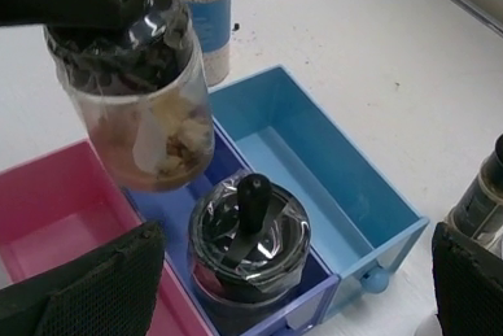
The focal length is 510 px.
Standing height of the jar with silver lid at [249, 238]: 5.9 in
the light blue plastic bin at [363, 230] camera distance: 15.3 in
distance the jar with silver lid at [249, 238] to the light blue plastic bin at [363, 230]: 6.1 in
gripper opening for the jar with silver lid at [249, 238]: 2.3 in
